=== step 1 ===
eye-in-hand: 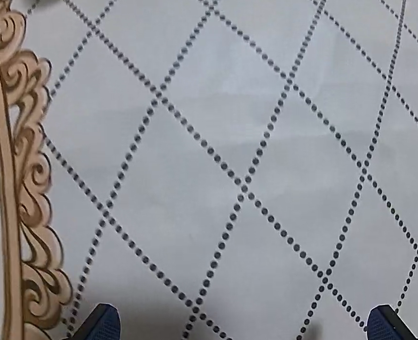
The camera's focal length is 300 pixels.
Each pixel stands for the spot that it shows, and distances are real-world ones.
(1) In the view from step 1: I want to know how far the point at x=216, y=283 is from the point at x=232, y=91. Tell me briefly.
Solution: I get 0.094 metres.
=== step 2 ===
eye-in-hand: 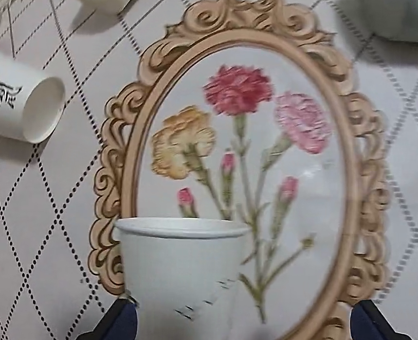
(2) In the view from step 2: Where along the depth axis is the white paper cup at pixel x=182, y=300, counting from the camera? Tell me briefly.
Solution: About 0.125 metres from the camera.
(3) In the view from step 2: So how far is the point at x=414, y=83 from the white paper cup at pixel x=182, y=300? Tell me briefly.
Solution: Best guess: 0.242 metres.
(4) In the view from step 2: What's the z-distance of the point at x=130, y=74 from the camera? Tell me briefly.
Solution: 0.227 metres from the camera.
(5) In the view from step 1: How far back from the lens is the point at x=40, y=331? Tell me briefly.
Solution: The camera is 0.125 metres from the point at x=40, y=331.
